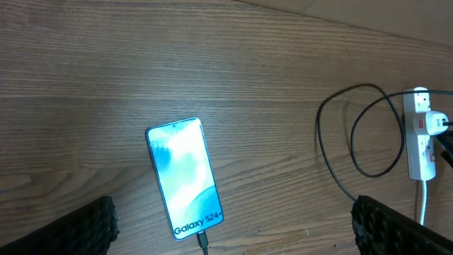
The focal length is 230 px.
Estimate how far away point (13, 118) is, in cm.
25.6
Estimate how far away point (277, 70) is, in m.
0.393
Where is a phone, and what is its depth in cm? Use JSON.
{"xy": [177, 142], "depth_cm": 31.5}
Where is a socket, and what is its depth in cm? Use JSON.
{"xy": [415, 101], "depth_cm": 50.3}
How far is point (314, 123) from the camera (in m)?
0.419
